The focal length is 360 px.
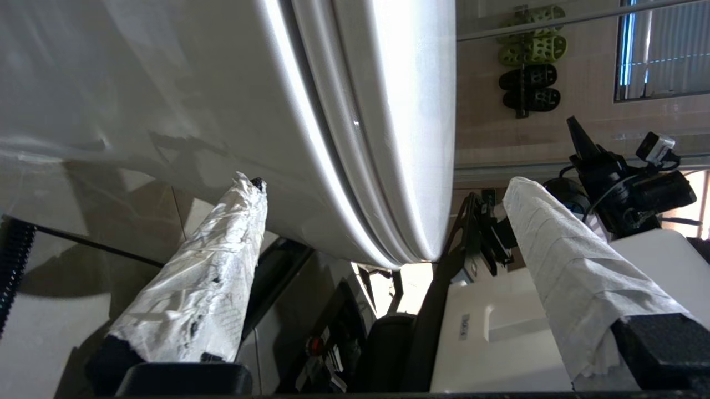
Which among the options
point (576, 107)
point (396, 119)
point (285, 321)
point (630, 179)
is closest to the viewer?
point (396, 119)

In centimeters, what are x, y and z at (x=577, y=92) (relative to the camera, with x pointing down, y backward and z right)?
(-44.3, -139.9, 87.1)

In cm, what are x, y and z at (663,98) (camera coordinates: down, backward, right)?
(-39.6, -131.8, 113.8)

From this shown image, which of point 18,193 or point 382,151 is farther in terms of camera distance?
point 18,193

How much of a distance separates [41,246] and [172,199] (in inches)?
7.17

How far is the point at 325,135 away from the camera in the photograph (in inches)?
6.91

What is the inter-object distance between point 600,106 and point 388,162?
1.565 metres

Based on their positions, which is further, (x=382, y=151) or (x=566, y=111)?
(x=566, y=111)

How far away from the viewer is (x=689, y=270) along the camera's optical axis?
0.299m

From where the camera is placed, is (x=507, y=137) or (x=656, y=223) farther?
(x=507, y=137)

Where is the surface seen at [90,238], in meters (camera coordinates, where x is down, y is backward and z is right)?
(0.041, -0.450, -0.334)

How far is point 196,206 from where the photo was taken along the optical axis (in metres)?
0.613

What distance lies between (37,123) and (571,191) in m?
0.724

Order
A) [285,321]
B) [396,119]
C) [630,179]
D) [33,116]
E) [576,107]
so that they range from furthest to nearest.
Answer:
1. [576,107]
2. [630,179]
3. [285,321]
4. [33,116]
5. [396,119]

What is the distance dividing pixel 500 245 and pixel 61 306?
65.3 cm

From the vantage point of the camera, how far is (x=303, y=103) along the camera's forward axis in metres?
0.163

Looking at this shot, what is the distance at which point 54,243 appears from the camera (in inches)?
16.37

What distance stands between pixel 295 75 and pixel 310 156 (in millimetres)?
40

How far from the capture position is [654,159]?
1.790 ft

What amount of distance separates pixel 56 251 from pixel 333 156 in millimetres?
419

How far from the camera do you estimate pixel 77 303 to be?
0.438 meters

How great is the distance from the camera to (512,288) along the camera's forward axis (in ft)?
1.371

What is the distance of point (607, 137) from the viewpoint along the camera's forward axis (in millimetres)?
1396
